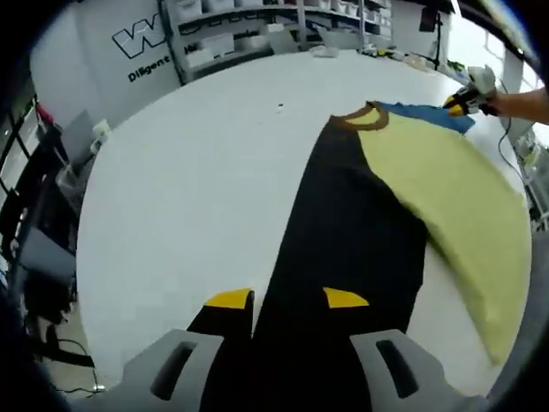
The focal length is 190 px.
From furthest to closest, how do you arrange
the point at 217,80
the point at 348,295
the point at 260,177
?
the point at 217,80, the point at 260,177, the point at 348,295

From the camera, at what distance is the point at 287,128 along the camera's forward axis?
10.72 inches

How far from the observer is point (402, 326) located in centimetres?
10.1

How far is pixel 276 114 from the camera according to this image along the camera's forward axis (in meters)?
0.31

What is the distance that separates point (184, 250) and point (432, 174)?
1.040 ft

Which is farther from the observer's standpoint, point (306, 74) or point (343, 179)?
point (306, 74)

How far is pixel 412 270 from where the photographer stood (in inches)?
4.81

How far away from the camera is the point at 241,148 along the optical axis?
10.01 inches

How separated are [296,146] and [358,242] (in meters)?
0.15

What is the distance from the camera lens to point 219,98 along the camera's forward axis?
40.7cm

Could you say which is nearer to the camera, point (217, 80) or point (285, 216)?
point (285, 216)

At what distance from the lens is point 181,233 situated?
18.3 cm

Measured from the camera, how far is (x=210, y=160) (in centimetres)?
24.9

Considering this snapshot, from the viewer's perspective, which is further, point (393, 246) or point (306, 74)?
point (306, 74)

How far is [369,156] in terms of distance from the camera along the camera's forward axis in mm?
212

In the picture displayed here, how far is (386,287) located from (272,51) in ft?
7.59

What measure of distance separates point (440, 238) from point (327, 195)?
13.3 cm

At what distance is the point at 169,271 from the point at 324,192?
0.582 feet

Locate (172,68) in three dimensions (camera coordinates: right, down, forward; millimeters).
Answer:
(-1231, -1634, 1543)

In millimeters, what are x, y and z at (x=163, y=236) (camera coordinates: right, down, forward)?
(-124, 34, 183)

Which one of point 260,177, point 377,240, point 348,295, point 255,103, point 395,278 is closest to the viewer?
point 348,295

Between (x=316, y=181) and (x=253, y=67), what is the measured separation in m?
0.69

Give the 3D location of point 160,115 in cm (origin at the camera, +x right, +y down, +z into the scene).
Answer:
(-33.8, -26.5, 43.2)
